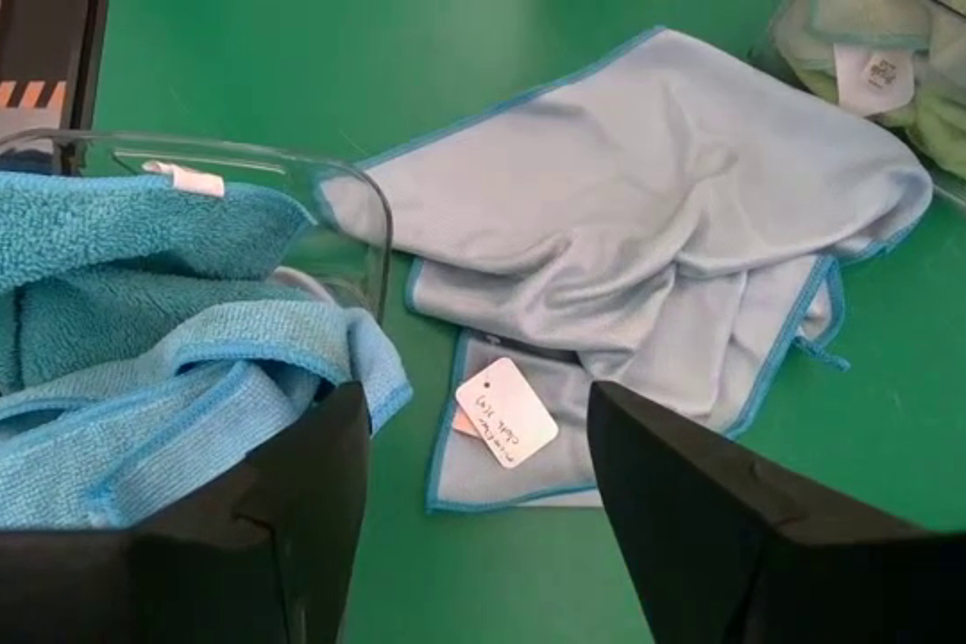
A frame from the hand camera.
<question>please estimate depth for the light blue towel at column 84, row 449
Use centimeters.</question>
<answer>20.0 cm</answer>
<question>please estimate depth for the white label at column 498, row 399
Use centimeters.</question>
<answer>30.3 cm</answer>
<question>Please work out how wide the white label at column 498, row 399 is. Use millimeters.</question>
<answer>36 mm</answer>
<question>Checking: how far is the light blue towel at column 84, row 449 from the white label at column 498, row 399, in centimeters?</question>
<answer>18.7 cm</answer>
